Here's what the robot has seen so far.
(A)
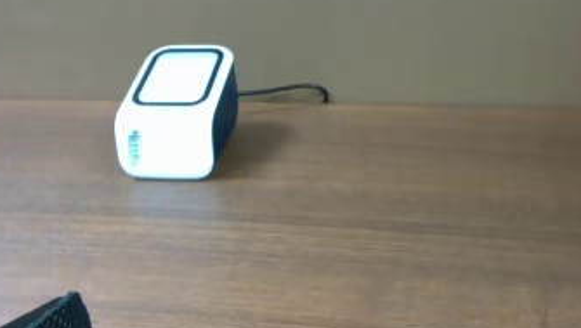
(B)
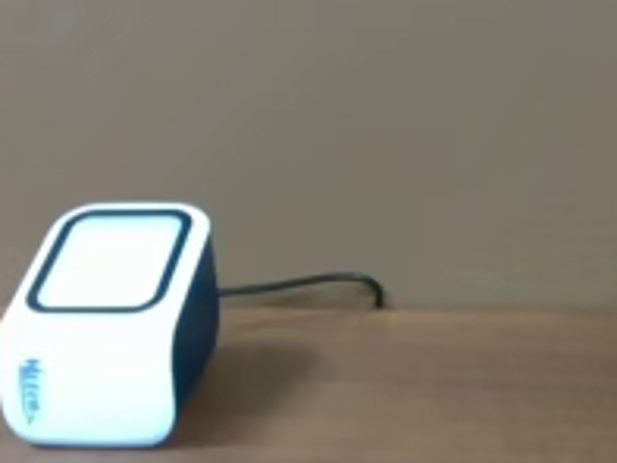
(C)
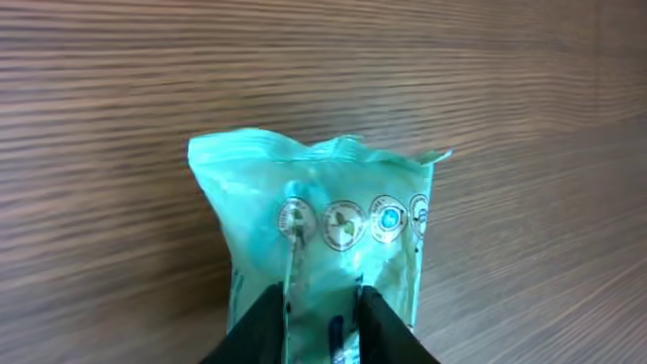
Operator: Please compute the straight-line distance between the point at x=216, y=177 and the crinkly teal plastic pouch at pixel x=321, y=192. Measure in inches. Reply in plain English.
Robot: The distance is about 1.1 inches.
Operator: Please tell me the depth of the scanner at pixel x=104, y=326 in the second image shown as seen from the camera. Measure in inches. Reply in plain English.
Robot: Depth: 19.8 inches.
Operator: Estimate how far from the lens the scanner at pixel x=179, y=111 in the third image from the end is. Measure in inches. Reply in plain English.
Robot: Roughly 19.9 inches.
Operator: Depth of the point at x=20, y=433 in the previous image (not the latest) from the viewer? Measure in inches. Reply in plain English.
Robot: 20.4 inches, roughly.
